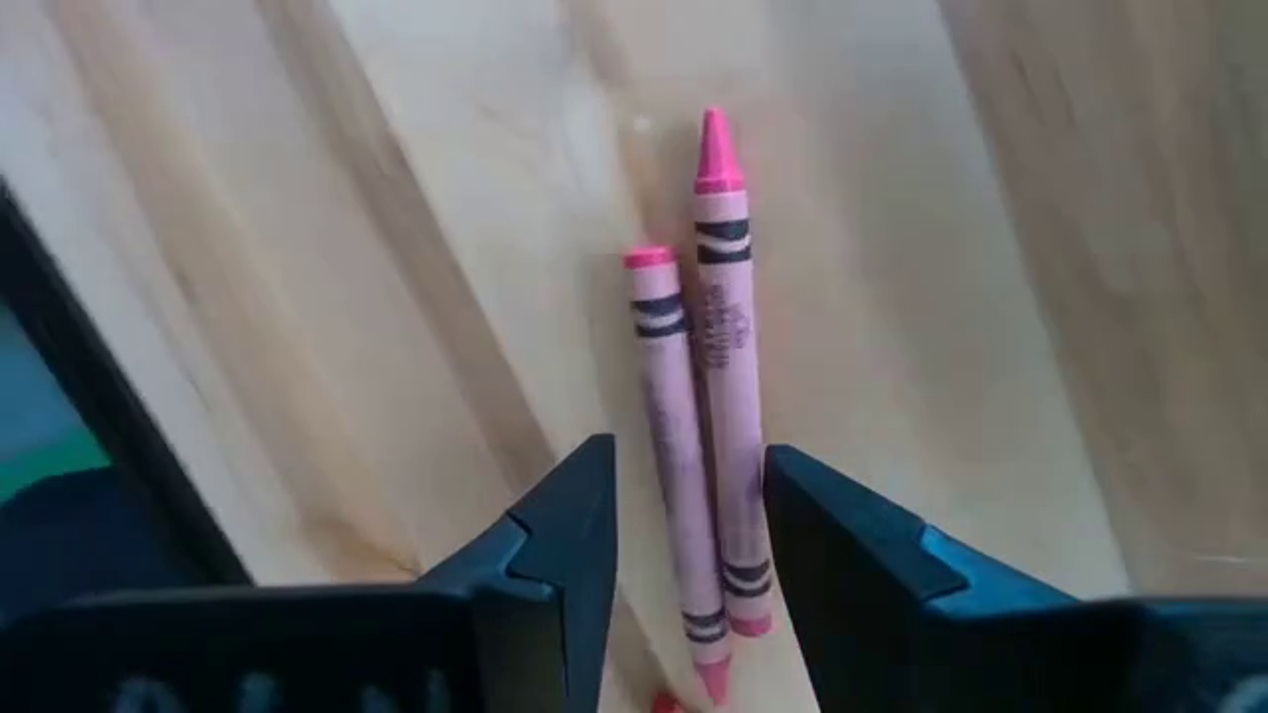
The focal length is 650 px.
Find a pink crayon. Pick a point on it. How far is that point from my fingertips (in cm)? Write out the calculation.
Where the fingertips would meet: pixel (709, 467), depth ≈ 10.9 cm
Pink crayon: pixel (724, 240), depth ≈ 10.1 cm
Forward = object depth - fingertip depth = 10.1 - 10.9 = -0.8 cm
Right of the fingertips ≈ 0.2 cm
Down from the fingertips ≈ -3.7 cm
Distance = sqrt(forward^2 + right^2 + down^2) = sqrt((-0.8)^2 + 0.2^2 + (-3.7)^2) = 3.8 cm
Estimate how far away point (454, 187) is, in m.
0.118
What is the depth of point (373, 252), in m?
0.126
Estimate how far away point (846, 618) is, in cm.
7.5
